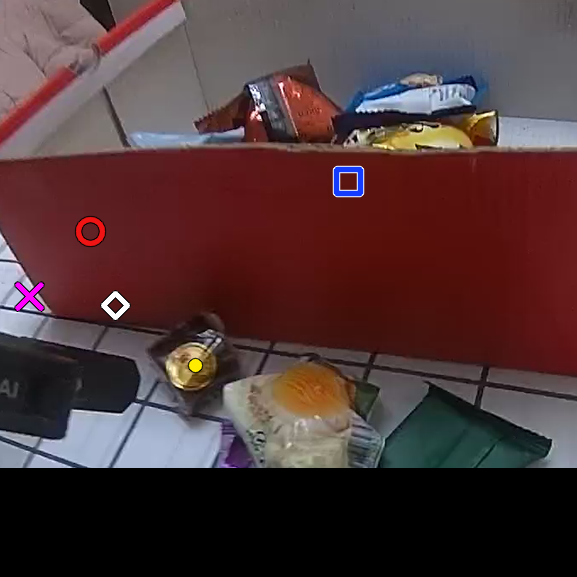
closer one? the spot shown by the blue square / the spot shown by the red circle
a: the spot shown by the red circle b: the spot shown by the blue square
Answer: b
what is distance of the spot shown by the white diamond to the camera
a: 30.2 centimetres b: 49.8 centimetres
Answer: a
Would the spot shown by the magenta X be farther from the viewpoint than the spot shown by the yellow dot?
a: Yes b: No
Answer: a
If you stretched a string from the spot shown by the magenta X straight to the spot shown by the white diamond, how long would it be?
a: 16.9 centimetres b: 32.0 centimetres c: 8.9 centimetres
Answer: c
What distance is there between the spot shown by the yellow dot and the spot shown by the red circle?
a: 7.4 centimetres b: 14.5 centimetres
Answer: a
